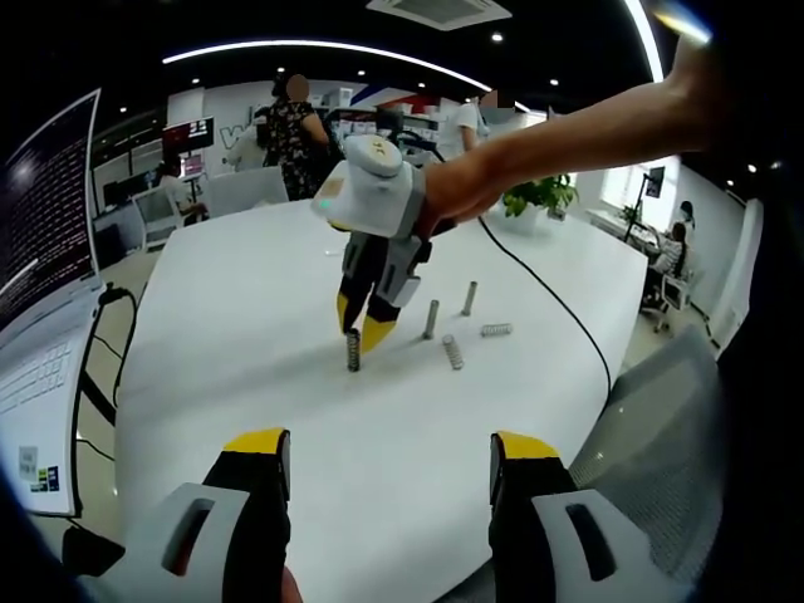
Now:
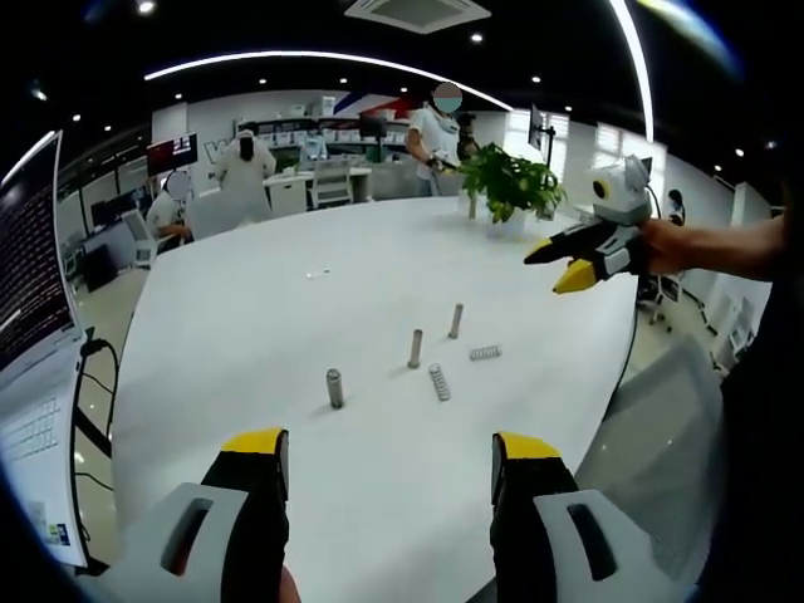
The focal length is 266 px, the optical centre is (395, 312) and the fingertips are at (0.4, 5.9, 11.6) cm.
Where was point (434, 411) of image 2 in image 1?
[446, 381]
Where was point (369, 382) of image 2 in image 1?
[386, 348]
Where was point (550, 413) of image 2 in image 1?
[557, 395]
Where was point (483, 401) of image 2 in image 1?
[492, 376]
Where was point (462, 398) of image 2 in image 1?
[473, 372]
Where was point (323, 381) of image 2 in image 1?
[342, 342]
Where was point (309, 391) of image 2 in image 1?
[324, 356]
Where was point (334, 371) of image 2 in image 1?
[354, 332]
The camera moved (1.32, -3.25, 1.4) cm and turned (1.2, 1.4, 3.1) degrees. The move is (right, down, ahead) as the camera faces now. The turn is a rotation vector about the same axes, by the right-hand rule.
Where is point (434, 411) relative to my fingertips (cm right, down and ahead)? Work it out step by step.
In image 1: (446, 381)
Lens distortion: too large to triangulate
Depth by eye ≈ 29.5 cm
Right of the camera ≈ 4.5 cm
Down from the camera ≈ 11.5 cm
From the fingertips = (right, down, depth) - fingertips = (4.5, 11.5, 29.5) - (0.4, 5.9, 11.6) = (4.1, 5.6, 17.9) cm
Between the fingers? no
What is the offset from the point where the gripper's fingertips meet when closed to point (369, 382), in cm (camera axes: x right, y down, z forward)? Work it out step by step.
In image 1: (386, 348)
Lens distortion: small
With the camera's turn undone = (386, 348) rotated by (-1.2, -1.4, -3.1) degrees = (382, 354)
Shift in y = 354 - 382 = -28 px
Pixels from centre = 354 - 312 = 42 px
Depth = (focal length × move down - pixels from centre × move ahead) / shift = (266 × (-3.25) - 42 × 1.4) / (-28) = (-864.5 - 58.8) / (-28) = -923.3 / (-28) = 33.0 cm
Right of the camera ≈ -3.3 cm
Down from the camera ≈ 8.9 cm
From the fingertips = (right, down, depth) - fingertips = (-3.3, 8.9, 33.0) - (0.4, 5.9, 11.6) = (-3.7, 3.0, 21.4) cm
Between the fingers? no
